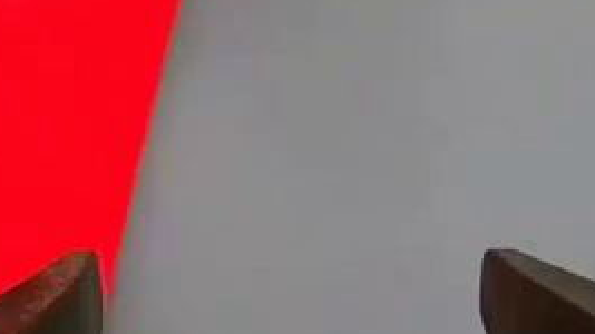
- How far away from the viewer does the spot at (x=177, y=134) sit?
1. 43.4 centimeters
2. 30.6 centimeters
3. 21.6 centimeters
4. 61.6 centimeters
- 3. 21.6 centimeters
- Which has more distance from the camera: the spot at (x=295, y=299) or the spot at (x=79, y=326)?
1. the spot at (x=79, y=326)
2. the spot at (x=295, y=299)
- 2. the spot at (x=295, y=299)
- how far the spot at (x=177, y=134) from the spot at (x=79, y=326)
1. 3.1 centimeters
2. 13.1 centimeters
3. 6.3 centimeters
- 2. 13.1 centimeters
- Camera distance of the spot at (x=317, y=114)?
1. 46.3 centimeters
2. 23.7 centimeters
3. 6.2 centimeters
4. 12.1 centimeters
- 2. 23.7 centimeters
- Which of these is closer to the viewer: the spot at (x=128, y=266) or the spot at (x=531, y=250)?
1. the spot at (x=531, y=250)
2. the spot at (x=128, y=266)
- 2. the spot at (x=128, y=266)
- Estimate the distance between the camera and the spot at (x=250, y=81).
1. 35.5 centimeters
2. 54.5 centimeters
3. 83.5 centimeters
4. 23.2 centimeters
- 4. 23.2 centimeters
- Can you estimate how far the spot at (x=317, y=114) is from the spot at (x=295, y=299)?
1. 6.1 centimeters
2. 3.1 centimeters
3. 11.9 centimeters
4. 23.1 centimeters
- 1. 6.1 centimeters
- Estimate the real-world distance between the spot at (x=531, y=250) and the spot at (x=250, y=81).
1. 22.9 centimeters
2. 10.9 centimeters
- 2. 10.9 centimeters
